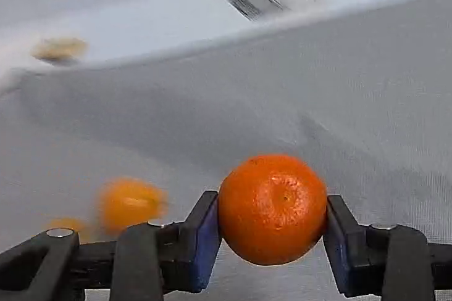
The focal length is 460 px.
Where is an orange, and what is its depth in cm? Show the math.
Location: (272, 201)
Edges: (272, 155), (272, 264)
Span in pixels = 264 - 155 = 109 px
True span ≈ 3.2 cm
Depth = focal length · true span / span in pixels = 460 · 3.2 / 109 = 13.5 cm
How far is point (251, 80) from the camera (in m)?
0.36
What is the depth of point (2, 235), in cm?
23.3
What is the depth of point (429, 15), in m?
0.50
